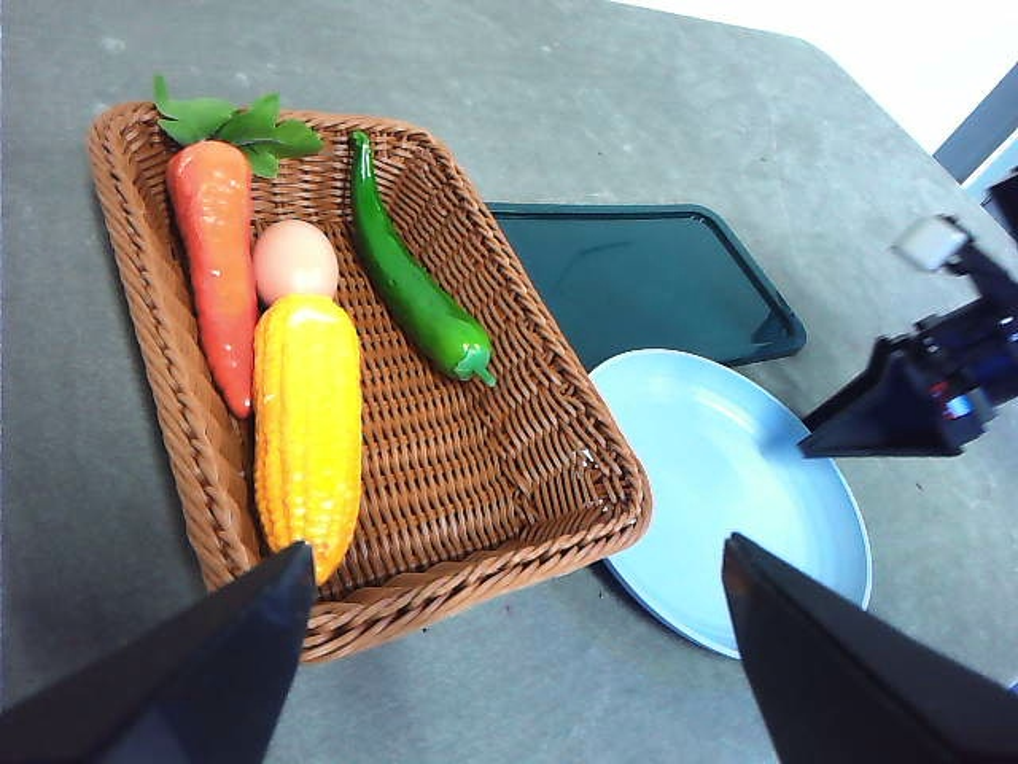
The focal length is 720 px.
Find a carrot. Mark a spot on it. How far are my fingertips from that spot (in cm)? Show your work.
Where the fingertips would meet: pixel (526, 556), depth ≈ 12.3 cm
Carrot: pixel (217, 263), depth ≈ 34.5 cm
Ahead = object depth - fingertip depth = 34.5 - 12.3 = 22.2 cm
Right of the fingertips ≈ -14.5 cm
Down from the fingertips ≈ -8.6 cm
Total distance = √(ahead² + right² + down²) = √(22.2² + (-14.5)² + (-8.6)²) = 27.9 cm
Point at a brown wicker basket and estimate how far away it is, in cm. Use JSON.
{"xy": [525, 476], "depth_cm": 37.7}
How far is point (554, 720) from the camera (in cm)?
32.7
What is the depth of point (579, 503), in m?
0.357
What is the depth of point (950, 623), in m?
0.462
